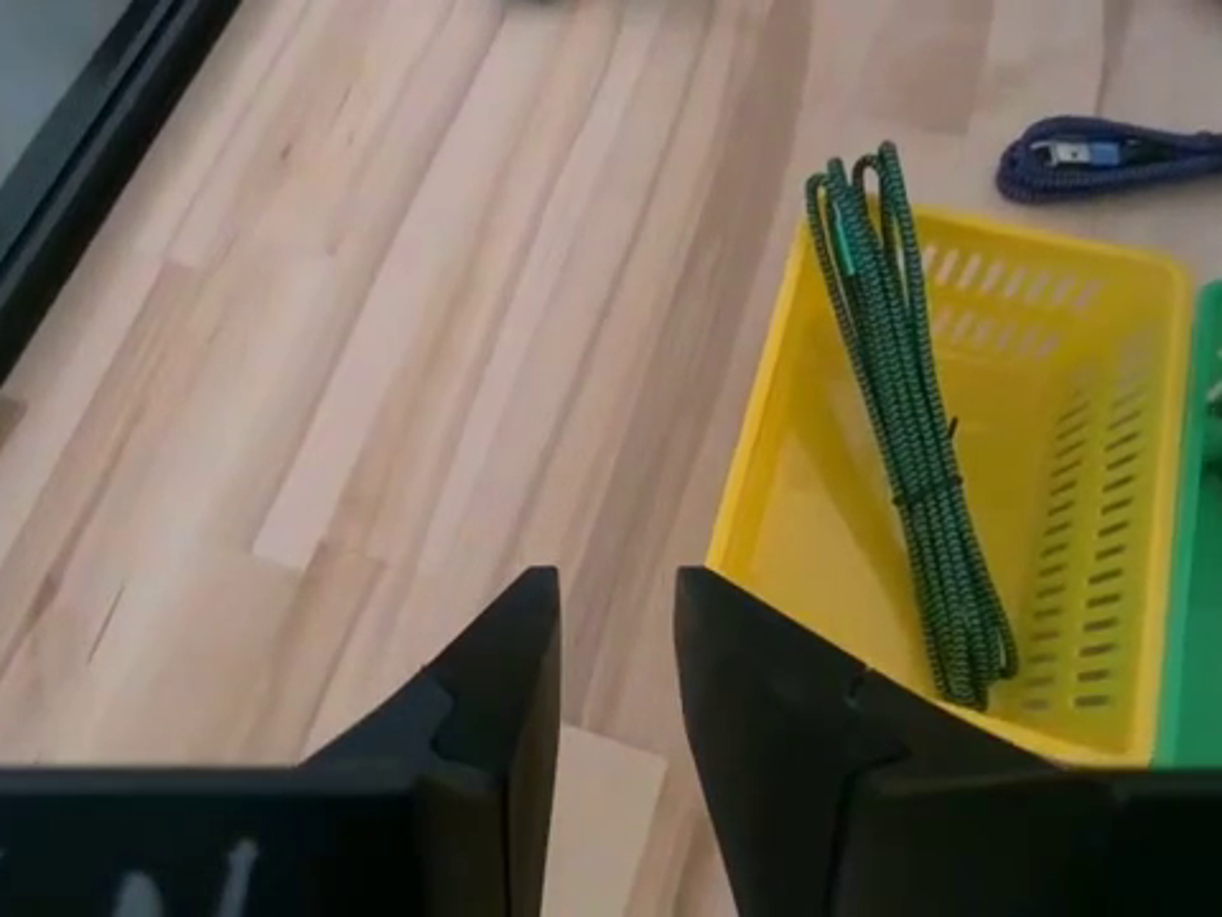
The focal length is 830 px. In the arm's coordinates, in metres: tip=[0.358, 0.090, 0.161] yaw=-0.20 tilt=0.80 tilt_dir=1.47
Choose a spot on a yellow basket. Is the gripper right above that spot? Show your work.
Yellow basket: at (1057, 309)
Spot straight below the gripper: (634, 756)
Gap right in the picture ≈ 0.139 m
Gap up in the picture ≈ 0.127 m
Picture right, in the arm's axes = (cos(yaw), sin(yaw)) = (cos(-0.20), sin(-0.20)) = (0.980, -0.199)
Picture up, in the arm's axes = (-sin(yaw), cos(yaw)) = (0.199, 0.980)
Move = gap right × picture right + gap up × picture up = 0.139 × (0.980, -0.199) + 0.127 × (0.199, 0.980) = (0.161, 0.097) m
New position = tip + move = (0.358, 0.090) + (0.161, 0.097) = (0.519, 0.187) m
Length of the move = √(0.161² + 0.097²) = 0.188 m
Lined up (within 0.02 m)? 0.188 ≥ 0.02, so no
